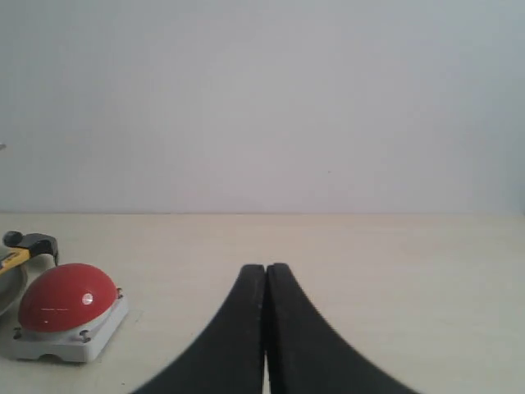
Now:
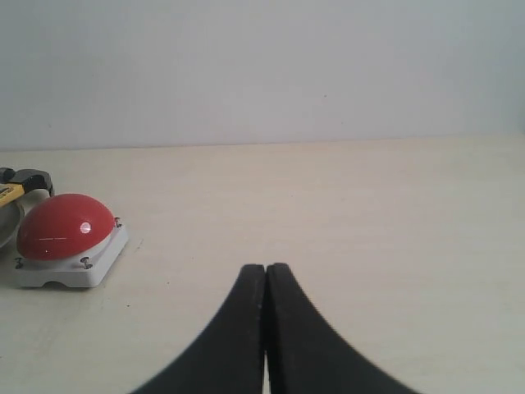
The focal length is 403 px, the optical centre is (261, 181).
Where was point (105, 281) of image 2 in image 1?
[101, 356]
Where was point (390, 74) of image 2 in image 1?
[390, 154]
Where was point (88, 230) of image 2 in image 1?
[89, 301]
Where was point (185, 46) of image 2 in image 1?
[197, 122]
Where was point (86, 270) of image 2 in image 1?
[84, 344]
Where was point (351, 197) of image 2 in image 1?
[353, 274]
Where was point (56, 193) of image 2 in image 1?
[61, 259]
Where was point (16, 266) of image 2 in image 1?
[15, 336]
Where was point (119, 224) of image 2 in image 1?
[120, 295]
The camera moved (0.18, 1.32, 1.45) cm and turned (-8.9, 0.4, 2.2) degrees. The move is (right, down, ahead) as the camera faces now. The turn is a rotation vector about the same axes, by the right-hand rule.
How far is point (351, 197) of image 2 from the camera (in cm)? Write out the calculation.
Same point in image 1: (353, 274)
Lens distortion: small
Corrected for the turn = (353, 274) rotated by (8.9, -0.4, -2.2) degrees = (350, 206)
Shift in y = 206 - 197 = 9 px, too small to triangulate
Depth by eye ~ 52.5 cm
